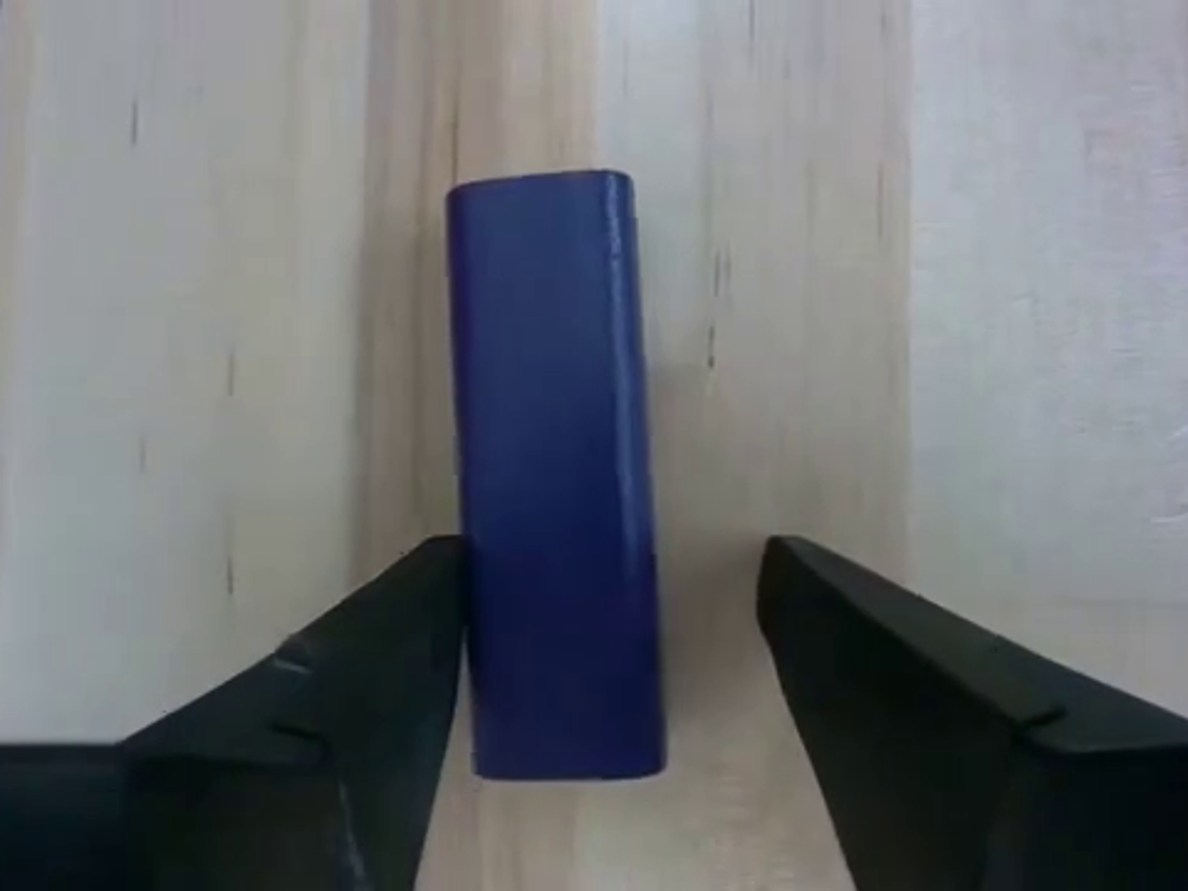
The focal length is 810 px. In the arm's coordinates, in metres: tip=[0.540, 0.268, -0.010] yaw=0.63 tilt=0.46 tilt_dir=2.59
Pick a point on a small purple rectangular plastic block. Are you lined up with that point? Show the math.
Small purple rectangular plastic block: at (555, 471)
Where the gripper would land: (634, 577)
Gap right in the image ≈ -0.006 m
Gap up in the image ≈ 0.014 m
Image right, in the arm's axes = (cos(yaw), sin(yaw)) = (cos(0.63), sin(0.63)) = (0.808, 0.589)
Image up, in the arm's axes = (-sin(yaw), cos(yaw)) = (-0.589, 0.808)
Move = gap right × image right + gap up × image up = -0.006 × (0.808, 0.589) + 0.014 × (-0.589, 0.808) = (-0.013, 0.008) m
New position = tip + move = (0.540, 0.268) + (-0.013, 0.008) = (0.527, 0.276) m
Distance to move = √((-0.013)² + 0.008²) = 0.015 m
Lined up (within 0.02 m)? 0.015 < 0.02, so yes
